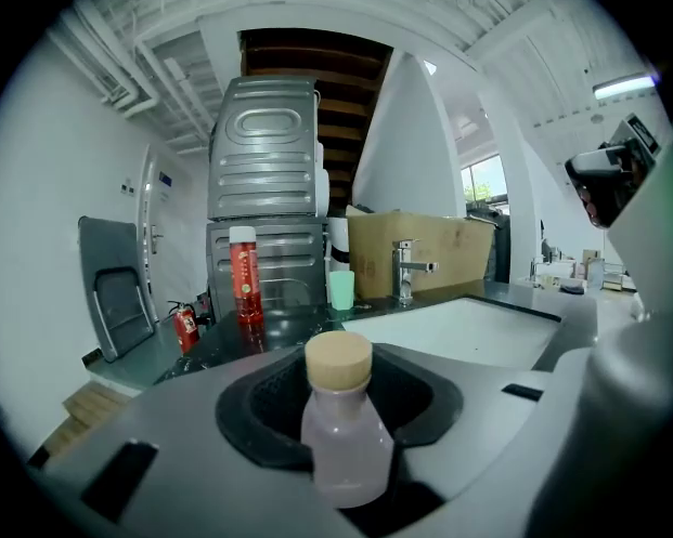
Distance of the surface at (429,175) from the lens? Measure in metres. Approx. 0.978 m
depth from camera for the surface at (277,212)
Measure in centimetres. Approx. 64.2 cm
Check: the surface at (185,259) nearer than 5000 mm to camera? Yep
